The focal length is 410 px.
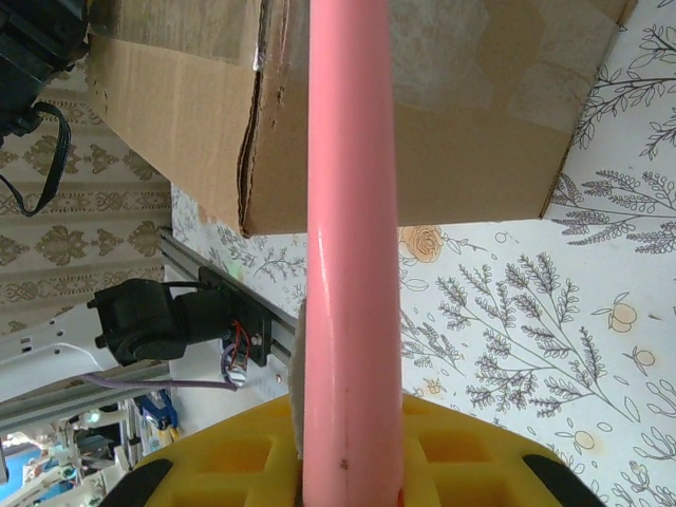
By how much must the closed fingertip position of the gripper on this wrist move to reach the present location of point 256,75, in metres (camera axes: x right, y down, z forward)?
(-0.021, -0.077, 0.002)

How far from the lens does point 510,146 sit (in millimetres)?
169

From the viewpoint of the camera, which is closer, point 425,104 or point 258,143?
point 258,143

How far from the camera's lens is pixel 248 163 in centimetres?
10.3

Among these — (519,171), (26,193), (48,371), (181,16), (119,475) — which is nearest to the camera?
(181,16)

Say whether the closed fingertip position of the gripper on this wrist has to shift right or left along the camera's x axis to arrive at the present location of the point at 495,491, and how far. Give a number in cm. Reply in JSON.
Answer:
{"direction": "right", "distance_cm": 2.1}

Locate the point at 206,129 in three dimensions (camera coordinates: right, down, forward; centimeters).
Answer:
(-3.9, -3.6, 11.9)

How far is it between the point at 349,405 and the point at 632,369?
0.628ft

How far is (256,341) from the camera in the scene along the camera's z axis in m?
0.462

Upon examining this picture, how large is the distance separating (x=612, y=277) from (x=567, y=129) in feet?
0.233

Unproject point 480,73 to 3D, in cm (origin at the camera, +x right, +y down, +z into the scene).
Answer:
(4.8, -6.2, 14.2)

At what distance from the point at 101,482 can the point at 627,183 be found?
1.469 m

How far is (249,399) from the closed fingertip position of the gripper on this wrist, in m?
0.476

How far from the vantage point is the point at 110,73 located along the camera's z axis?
20.8 centimetres

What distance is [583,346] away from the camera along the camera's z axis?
202mm

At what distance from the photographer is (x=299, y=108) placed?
0.338 ft

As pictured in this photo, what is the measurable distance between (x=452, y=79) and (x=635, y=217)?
10.9 cm

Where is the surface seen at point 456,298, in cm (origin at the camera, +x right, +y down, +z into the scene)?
(7.3, 2.8, 25.9)

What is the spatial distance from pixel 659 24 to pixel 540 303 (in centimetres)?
13.2

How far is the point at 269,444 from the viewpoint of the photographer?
0.230 ft

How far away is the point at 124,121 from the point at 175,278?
568 mm

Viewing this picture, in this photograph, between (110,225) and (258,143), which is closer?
(258,143)

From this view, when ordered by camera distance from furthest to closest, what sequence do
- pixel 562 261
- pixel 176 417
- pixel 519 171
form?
pixel 176 417
pixel 562 261
pixel 519 171

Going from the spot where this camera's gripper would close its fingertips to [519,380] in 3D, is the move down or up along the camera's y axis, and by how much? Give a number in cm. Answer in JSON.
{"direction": "down", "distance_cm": 3.6}

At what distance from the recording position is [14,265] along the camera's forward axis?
0.638 meters

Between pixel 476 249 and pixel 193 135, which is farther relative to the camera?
pixel 476 249

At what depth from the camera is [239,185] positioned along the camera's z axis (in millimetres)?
106
